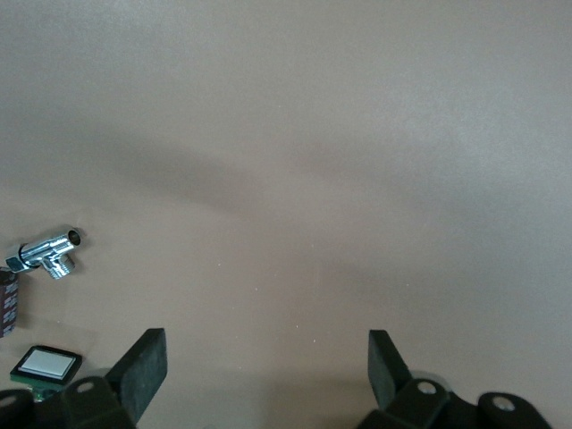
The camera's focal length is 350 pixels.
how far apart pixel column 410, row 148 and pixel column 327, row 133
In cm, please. Approximately 7.1 cm.
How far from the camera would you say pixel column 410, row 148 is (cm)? Approximately 28.8 cm.
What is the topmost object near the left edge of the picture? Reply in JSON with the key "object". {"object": "chrome valve or pipe fitting"}
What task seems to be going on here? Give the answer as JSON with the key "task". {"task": "A gripper is open above a surface with small objects on it, possibly about to pick one up, but it isn't clear which one"}
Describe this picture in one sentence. A robot gripper's two black fingers reach in from the bottom over a mostly bare, greyish-beige surface, with a few small objects, including a shiny metal fitting, near the left edge.
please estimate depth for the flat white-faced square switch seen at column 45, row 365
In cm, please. Approximately 33.5 cm.
